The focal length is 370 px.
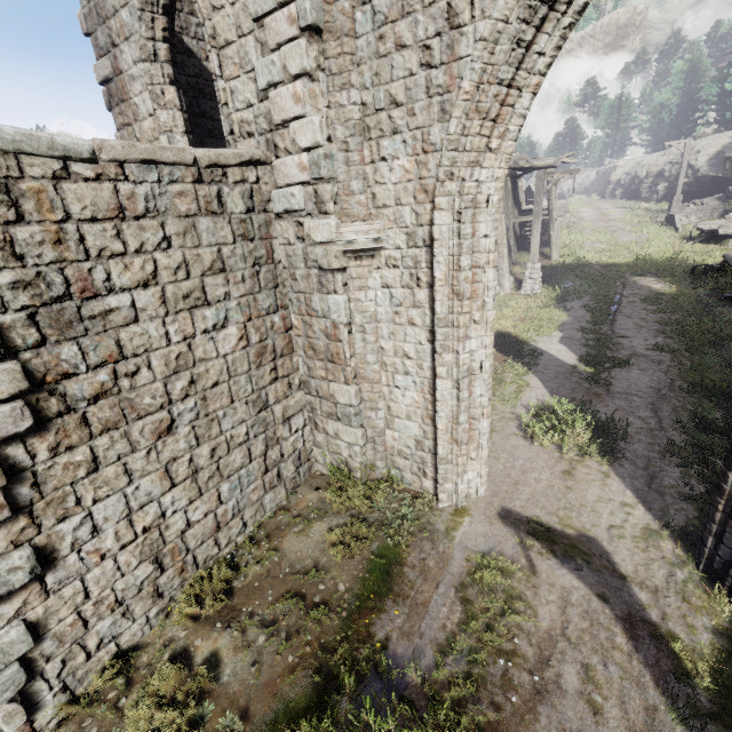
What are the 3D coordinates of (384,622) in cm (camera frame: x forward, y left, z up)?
(506, -26, -355)

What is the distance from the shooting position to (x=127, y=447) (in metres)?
4.88

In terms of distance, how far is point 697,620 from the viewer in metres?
4.51

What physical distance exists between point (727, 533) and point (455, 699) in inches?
154

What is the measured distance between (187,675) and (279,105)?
315 inches

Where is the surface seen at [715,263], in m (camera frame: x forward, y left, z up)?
(14.60, -13.94, 4.08)

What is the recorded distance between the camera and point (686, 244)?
1847cm

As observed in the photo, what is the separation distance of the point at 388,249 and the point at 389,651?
219 inches

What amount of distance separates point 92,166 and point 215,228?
1.57 meters

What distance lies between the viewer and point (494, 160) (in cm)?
461

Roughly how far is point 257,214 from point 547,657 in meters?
7.35

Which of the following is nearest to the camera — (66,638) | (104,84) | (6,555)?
(6,555)

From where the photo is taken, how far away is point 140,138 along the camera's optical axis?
7703 mm

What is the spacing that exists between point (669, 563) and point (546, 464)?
228 cm

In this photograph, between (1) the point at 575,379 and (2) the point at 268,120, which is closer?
(2) the point at 268,120

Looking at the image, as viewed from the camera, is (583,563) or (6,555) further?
(583,563)

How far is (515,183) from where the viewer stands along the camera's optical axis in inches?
838

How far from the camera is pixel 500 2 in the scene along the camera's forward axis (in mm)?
3725

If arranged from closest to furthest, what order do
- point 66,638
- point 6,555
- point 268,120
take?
point 6,555, point 66,638, point 268,120

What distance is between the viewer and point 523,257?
2062 centimetres

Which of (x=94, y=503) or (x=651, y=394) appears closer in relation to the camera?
(x=94, y=503)

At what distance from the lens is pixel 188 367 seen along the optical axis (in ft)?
17.7

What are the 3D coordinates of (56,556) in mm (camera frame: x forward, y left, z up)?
(4414, 3731, -2297)
